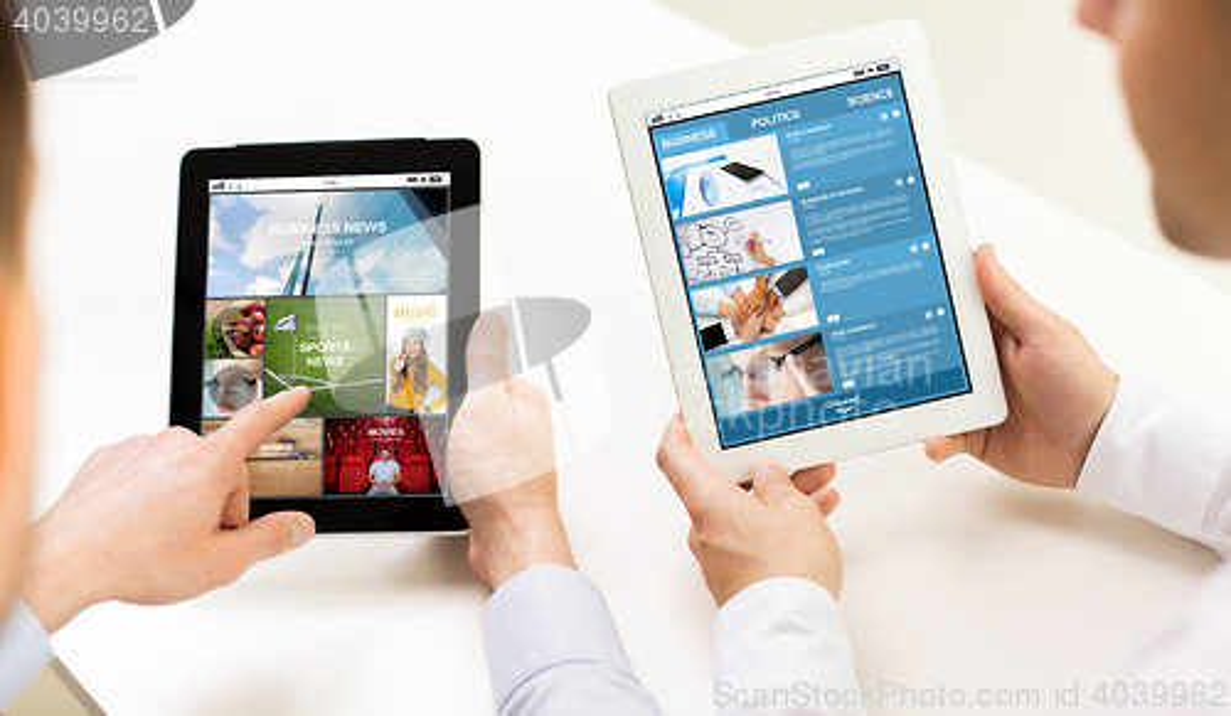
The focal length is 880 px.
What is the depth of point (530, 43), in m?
0.649
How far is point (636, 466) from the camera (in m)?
0.561
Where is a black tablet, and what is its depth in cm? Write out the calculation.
Pixel: (333, 318)
Opposite edges: (308, 146), (363, 530)
Size in the image = √((363 − 308)² + (530 − 146)²) = 388 px
True size ≈ 23.5 cm
Depth = focal length × true size ÷ size in the image = 880 × 23.5 ÷ 388 = 53.3 cm
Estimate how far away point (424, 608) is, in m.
0.529
